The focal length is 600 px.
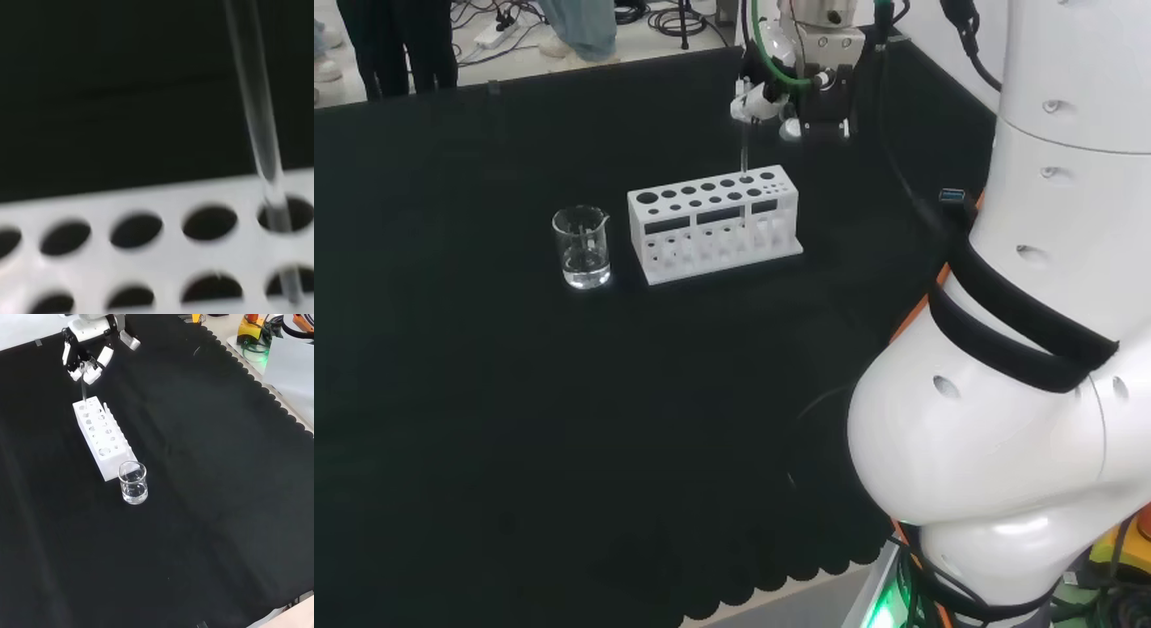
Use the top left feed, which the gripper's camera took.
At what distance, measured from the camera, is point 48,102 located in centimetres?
46.9

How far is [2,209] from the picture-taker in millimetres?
252

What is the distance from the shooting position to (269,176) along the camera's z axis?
0.19m

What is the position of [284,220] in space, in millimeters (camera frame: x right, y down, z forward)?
(44, 22, 207)

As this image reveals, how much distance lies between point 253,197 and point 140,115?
0.702 ft

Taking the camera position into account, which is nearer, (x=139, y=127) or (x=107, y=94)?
(x=139, y=127)

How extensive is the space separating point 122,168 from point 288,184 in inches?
7.10

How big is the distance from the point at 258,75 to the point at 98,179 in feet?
0.79

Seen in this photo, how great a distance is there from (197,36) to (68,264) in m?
0.32

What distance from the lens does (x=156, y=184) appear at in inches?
14.77

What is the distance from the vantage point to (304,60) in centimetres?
43.9

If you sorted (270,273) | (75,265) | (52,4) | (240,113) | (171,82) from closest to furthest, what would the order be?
(270,273), (75,265), (240,113), (171,82), (52,4)

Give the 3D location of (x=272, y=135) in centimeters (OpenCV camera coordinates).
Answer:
(3.5, -0.6, 17.9)

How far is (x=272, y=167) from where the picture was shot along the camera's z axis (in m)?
0.19

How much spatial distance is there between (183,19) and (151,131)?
15.0 centimetres

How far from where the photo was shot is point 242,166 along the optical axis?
37.1cm

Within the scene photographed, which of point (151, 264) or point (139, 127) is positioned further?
point (139, 127)

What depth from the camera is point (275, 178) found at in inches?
7.60

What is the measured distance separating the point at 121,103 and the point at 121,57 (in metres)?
0.06

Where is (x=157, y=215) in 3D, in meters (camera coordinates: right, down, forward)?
(0.000, 0.023, 0.232)

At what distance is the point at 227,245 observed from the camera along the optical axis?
0.697 feet

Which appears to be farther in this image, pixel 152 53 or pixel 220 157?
pixel 152 53

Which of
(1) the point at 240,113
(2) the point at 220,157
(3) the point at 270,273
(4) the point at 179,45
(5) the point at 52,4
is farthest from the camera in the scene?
(5) the point at 52,4
